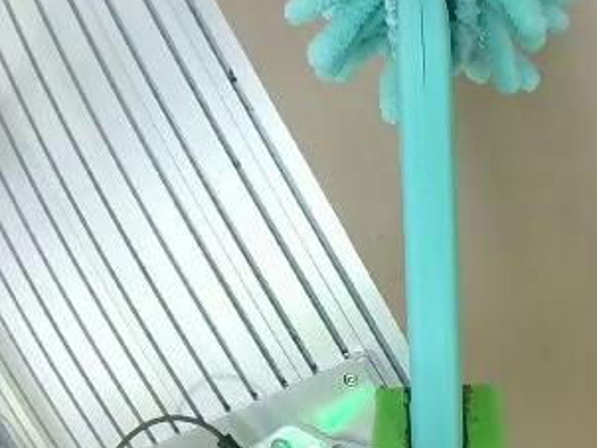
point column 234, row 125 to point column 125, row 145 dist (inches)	4
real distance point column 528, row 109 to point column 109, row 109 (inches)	14
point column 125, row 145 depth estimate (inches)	22
